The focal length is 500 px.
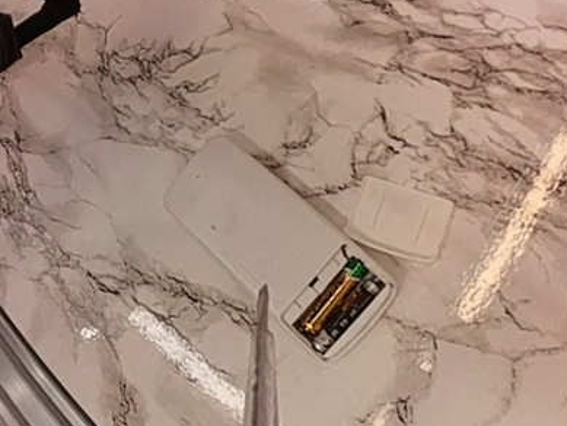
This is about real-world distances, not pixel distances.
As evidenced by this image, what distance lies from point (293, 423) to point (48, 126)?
10.82 inches

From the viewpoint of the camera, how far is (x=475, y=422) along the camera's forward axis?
8.42 inches

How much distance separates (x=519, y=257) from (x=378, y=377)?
9.0 centimetres

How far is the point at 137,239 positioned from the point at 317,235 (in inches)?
4.66

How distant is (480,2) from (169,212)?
0.217 metres

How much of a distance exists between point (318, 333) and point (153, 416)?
4.42 inches

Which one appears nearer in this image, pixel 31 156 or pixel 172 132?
pixel 172 132

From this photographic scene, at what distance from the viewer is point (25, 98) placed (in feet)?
1.209

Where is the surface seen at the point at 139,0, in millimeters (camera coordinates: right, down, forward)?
(-108, -163, 350)

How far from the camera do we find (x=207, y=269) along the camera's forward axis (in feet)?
0.911

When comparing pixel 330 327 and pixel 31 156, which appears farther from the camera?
pixel 31 156

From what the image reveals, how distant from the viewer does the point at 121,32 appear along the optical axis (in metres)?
0.347

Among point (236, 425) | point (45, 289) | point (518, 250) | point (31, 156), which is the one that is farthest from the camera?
point (31, 156)

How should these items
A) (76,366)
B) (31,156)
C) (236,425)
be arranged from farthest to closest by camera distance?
(31,156), (76,366), (236,425)

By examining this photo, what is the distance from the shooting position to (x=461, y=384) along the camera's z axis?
0.221 metres

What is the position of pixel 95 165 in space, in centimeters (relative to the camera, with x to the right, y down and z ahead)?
(-12.7, -3.2, 32.3)

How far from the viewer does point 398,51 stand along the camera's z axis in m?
0.272

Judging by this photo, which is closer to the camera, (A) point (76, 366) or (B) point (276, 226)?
(B) point (276, 226)

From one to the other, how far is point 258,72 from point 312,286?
0.449 ft

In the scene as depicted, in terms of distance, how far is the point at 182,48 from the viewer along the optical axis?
32.3 centimetres

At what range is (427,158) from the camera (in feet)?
0.828

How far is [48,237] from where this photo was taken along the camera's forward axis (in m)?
0.323

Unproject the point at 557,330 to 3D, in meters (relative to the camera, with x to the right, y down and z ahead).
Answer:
(0.131, 0.055, 0.212)
